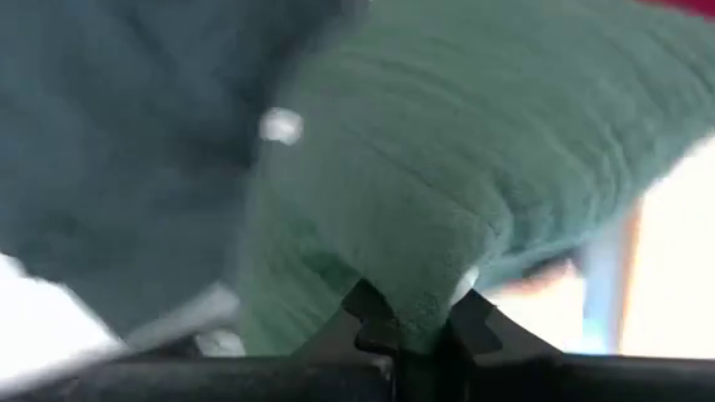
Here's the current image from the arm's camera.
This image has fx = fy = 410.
* **the point at x=690, y=377 distance to camera:** 3.3 centimetres.
* **the point at x=217, y=397 distance from viewpoint:** 3.4 centimetres.
* **distance from camera to the point at x=375, y=298:** 7.8 centimetres.
* **the point at x=435, y=350 distance from lens:** 7.3 centimetres.
* **the point at x=435, y=350–the point at x=86, y=334 distance:** 29.5 centimetres.
* **camera proximity the point at x=425, y=338 vs the point at x=86, y=334:** The point at x=425, y=338.
